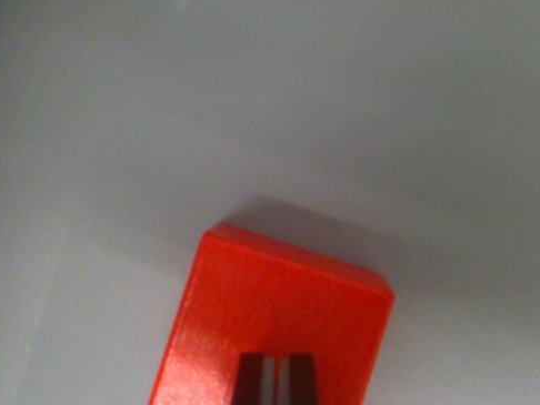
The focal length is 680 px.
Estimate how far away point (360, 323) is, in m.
0.147
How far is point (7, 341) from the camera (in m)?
0.170
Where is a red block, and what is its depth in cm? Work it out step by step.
Location: (263, 294)
Opposite edges: (178, 311), (372, 372)
Apparent span = sqrt((372 - 178)^2 + (372 - 311)^2) = 203 px
True span ≈ 4.4 cm
Depth = focal length * true span / apparent span = 680 * 4.4 / 203 = 14.7 cm
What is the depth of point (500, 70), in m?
0.163
